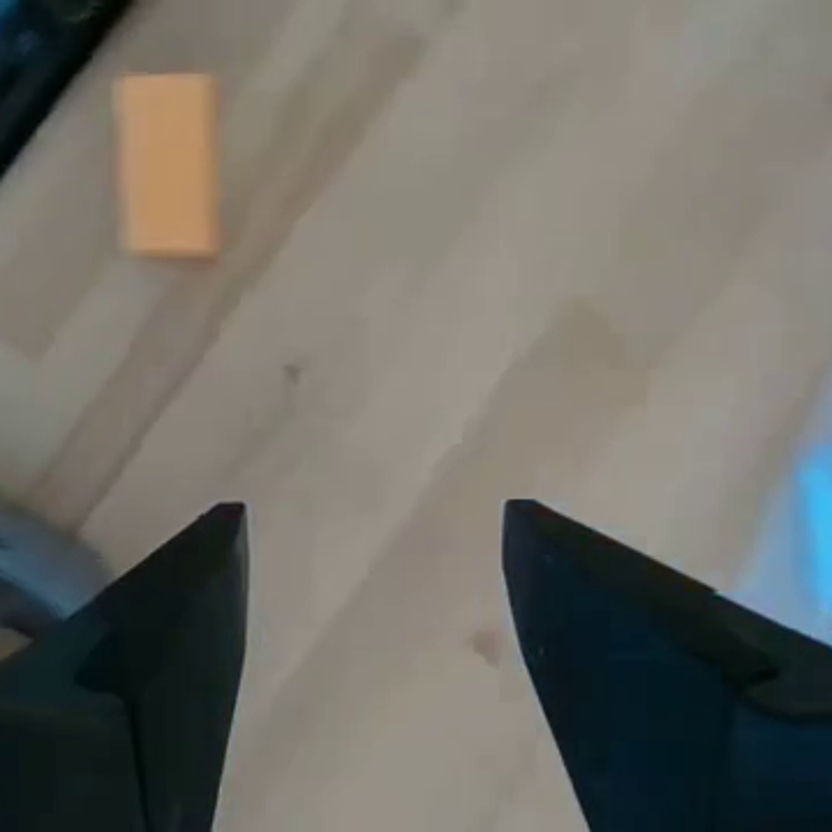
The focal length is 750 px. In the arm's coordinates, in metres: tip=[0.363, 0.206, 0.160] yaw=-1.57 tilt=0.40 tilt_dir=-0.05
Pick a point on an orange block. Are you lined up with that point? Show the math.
Orange block: pixel (167, 160)
Spot straight below the gripper: (328, 475)
Error right in the image ≈ -0.059 m
Error up in the image ≈ 0.112 m
Image right, in the arm's axes = (cos(yaw), sin(yaw)) = (cos(-1.57), sin(-1.57)) = (0.001, -1.000)
Image up, in the arm's axes = (-sin(yaw), cos(yaw)) = (1.000, 0.001)
Move = error right * image right + error up * image up = -0.059 * (0.001, -1.000) + 0.112 * (1.000, 0.001) = (0.112, 0.059) m
Goal = tip + move = (0.363, 0.206) + (0.112, 0.059) = (0.475, 0.265) m
Length of the move = sqrt(0.112^2 + 0.059^2) = 0.127 m
Lined up (within 0.02 m)? 0.127 >= 0.02, so no
